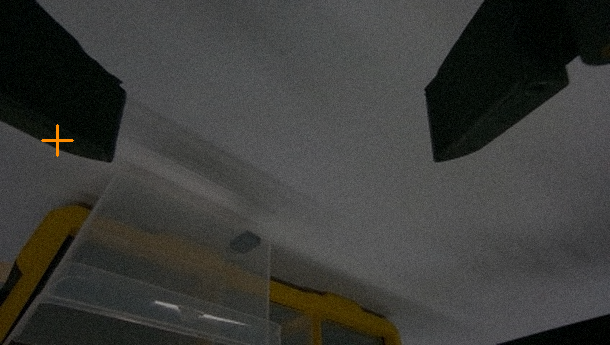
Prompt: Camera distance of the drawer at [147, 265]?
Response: 16.4 cm

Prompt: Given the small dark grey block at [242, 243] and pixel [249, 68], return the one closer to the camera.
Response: Pixel [249, 68]

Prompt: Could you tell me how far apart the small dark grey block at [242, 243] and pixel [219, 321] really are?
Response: 6.3 cm

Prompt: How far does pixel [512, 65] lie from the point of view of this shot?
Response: 5.6 cm

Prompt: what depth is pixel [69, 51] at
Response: 6.6 cm

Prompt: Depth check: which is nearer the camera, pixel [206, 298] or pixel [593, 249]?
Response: Pixel [206, 298]

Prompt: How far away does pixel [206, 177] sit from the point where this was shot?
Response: 22.0 cm

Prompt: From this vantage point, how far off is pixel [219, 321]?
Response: 15.8 cm

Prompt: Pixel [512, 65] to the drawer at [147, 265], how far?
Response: 17.6 cm

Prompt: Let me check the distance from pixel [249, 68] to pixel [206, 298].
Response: 12.8 cm

